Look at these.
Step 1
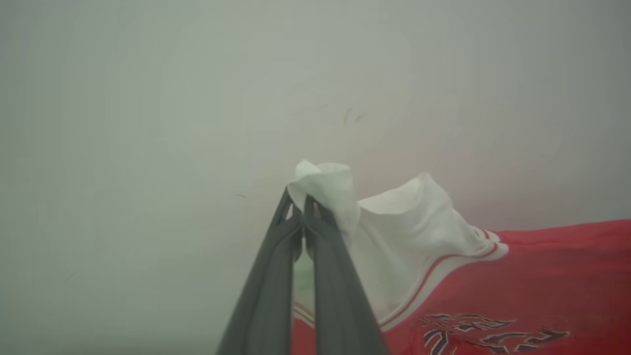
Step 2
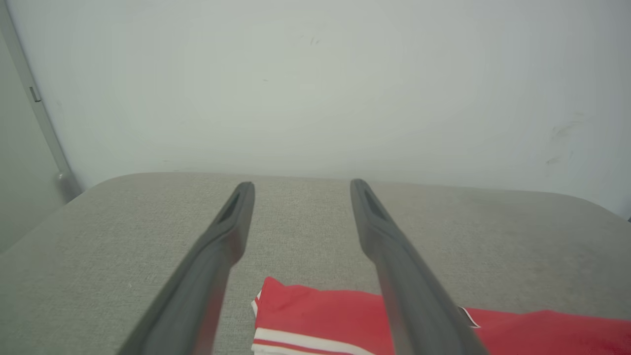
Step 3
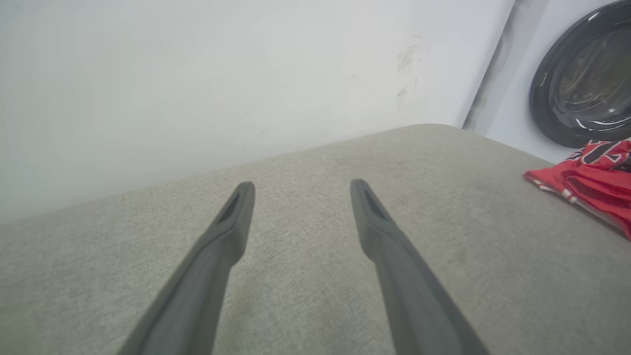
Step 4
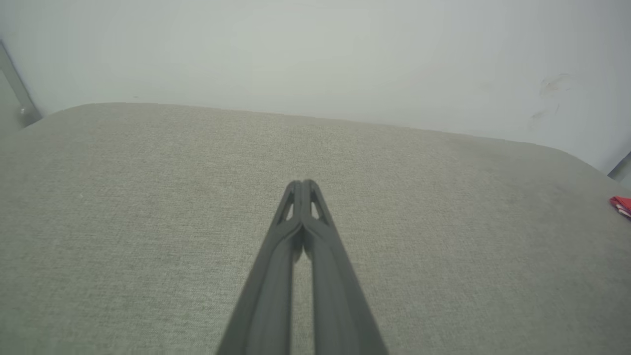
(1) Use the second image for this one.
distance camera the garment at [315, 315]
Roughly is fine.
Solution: Roughly 23 centimeters.
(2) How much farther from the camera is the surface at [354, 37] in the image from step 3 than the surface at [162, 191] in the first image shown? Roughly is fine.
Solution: 25 centimeters.
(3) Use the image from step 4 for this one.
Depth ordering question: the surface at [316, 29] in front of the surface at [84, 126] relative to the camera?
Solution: No.
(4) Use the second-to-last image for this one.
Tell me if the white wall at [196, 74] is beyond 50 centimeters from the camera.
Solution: No.
